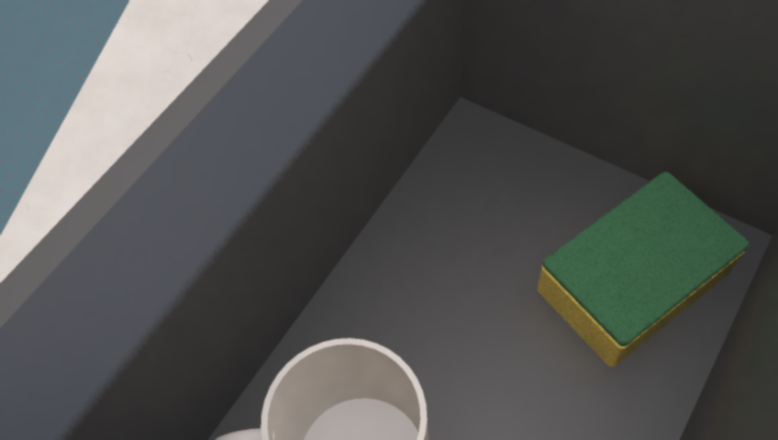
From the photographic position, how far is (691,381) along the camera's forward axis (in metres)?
0.46

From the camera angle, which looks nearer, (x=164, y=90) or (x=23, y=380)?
(x=23, y=380)

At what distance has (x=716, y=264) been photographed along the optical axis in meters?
0.45

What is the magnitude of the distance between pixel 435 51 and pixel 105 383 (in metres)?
0.28

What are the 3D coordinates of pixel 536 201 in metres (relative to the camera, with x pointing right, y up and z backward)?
(0.101, 0.013, -0.527)

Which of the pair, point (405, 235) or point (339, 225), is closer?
point (339, 225)

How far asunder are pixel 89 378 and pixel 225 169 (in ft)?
0.34

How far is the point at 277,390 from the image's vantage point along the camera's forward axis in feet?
1.24

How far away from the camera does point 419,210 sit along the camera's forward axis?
0.53m

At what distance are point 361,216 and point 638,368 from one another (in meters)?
0.20

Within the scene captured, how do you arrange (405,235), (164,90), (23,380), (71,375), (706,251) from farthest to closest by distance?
(164,90) > (405,235) > (706,251) > (71,375) > (23,380)

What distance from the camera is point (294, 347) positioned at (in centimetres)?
48.5

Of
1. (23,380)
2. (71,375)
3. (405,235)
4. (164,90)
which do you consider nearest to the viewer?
(23,380)

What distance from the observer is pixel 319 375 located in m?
0.41

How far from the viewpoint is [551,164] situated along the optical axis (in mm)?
541

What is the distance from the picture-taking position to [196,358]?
1.312ft

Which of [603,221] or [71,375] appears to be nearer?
[71,375]

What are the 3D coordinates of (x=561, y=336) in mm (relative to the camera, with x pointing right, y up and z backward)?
(107, -72, -477)

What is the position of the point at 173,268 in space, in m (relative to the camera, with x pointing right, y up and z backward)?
(-0.095, -0.021, -0.342)

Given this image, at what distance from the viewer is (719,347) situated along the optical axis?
0.47 metres

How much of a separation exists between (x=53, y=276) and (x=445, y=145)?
33.1 cm

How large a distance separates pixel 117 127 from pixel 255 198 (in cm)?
26.1

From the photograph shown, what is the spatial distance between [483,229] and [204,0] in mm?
320
